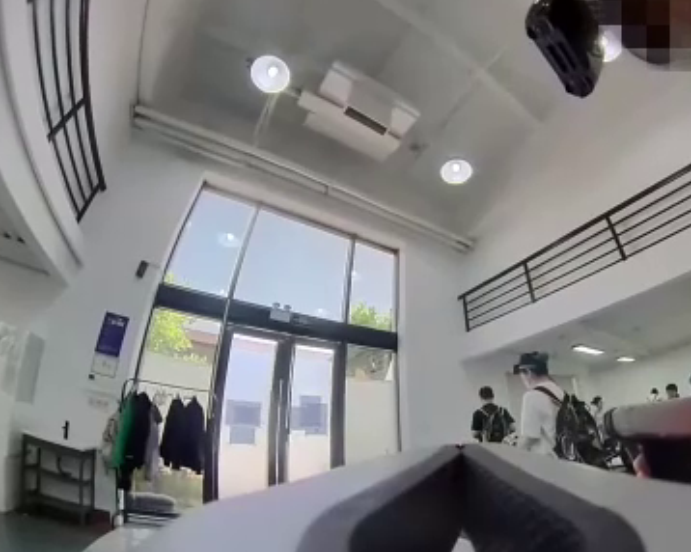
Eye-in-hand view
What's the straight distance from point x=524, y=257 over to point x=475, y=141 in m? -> 2.14
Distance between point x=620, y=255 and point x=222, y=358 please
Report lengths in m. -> 4.91
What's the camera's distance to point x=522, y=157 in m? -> 4.26
